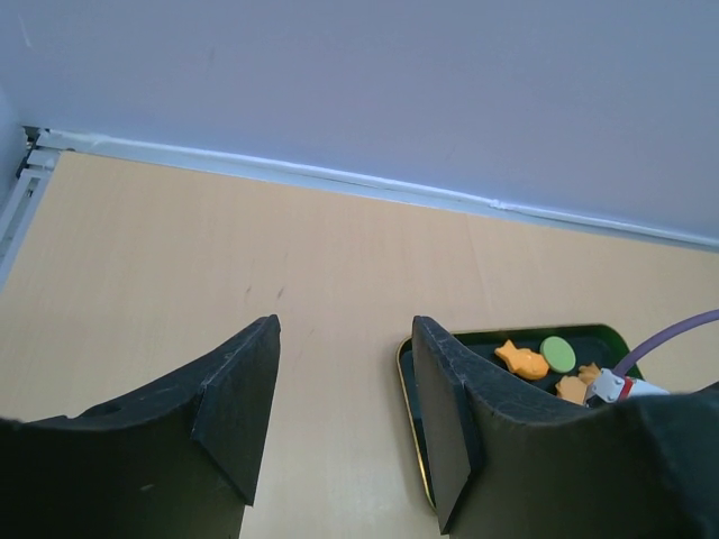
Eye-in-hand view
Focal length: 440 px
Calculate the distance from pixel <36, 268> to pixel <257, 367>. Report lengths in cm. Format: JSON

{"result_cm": 41.1}

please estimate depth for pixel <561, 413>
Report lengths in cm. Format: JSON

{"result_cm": 6.4}

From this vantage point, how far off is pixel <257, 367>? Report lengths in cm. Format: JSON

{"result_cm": 11.4}

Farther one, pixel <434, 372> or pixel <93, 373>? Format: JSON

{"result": "pixel <93, 373>"}

